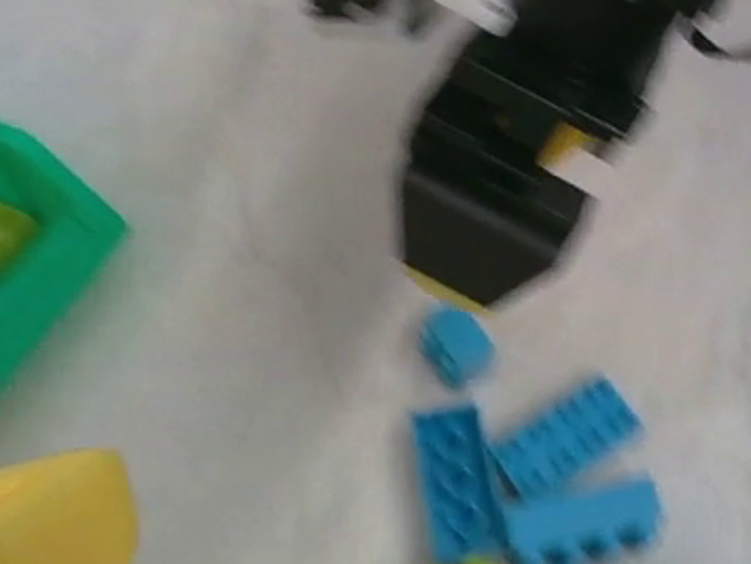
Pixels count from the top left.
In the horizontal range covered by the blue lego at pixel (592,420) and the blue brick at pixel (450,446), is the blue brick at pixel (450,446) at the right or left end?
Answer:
left
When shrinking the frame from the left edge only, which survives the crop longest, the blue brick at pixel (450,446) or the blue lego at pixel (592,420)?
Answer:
the blue lego
